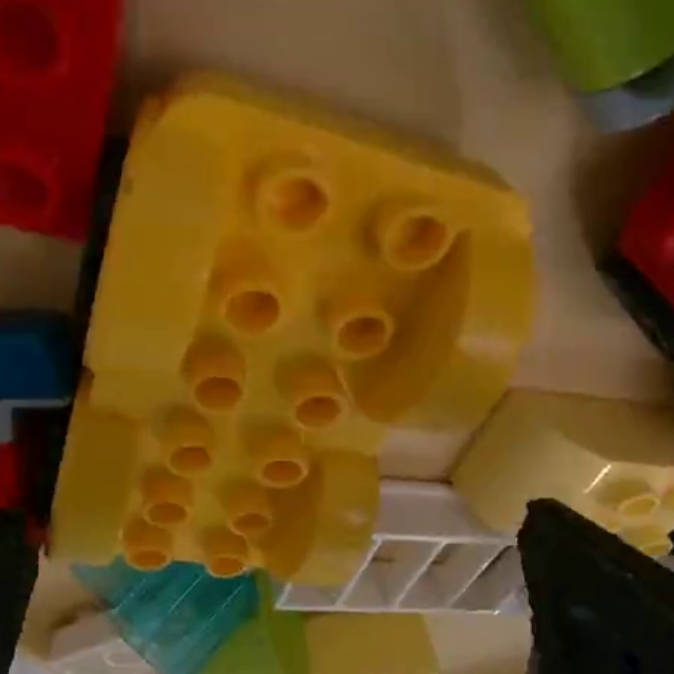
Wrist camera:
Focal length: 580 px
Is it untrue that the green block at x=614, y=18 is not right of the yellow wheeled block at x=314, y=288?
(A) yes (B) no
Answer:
A
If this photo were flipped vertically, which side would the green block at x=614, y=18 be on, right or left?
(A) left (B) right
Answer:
B
